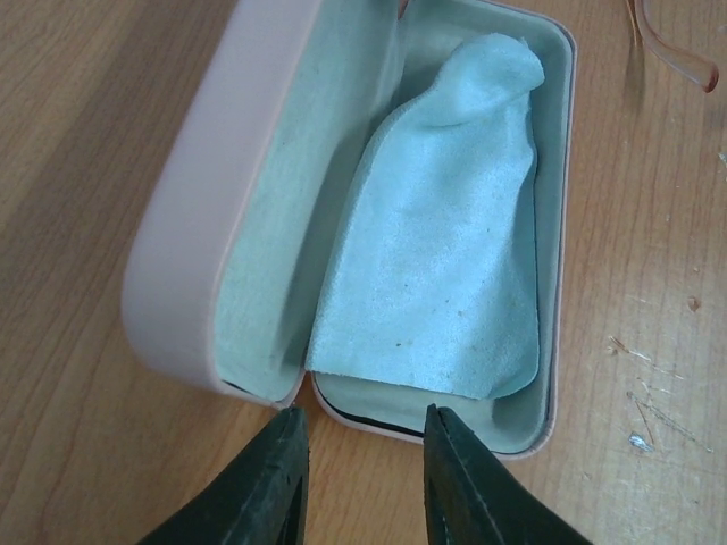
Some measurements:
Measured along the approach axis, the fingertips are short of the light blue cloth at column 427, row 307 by 45 mm.
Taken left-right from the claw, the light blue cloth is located 18 mm right.
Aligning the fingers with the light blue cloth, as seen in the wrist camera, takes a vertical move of 7 mm up.
